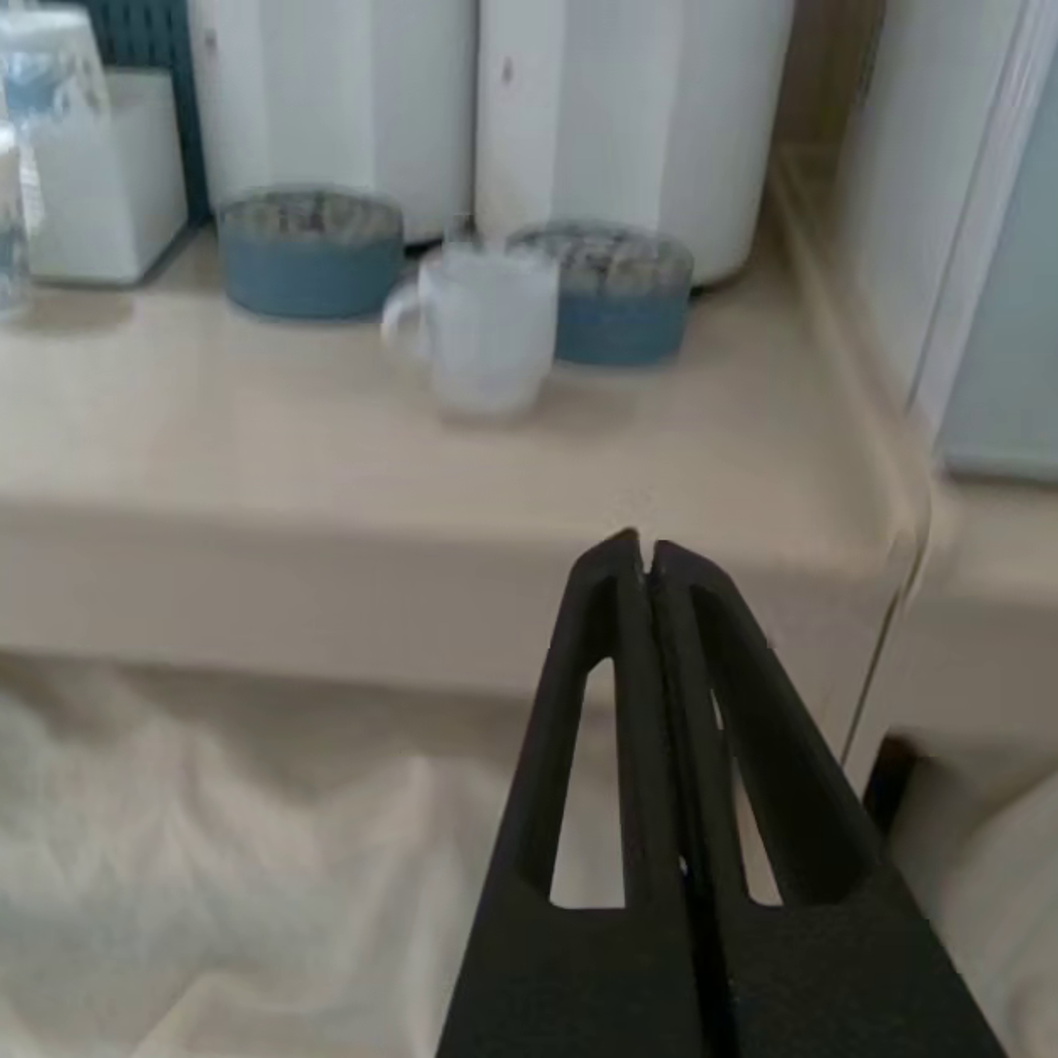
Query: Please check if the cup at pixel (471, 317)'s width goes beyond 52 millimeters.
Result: yes
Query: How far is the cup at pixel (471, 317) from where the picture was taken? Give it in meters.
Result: 0.56 meters
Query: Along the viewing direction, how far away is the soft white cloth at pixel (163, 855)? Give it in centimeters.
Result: 81 centimeters
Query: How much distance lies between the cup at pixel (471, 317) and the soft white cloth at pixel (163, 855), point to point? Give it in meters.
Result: 0.48 meters
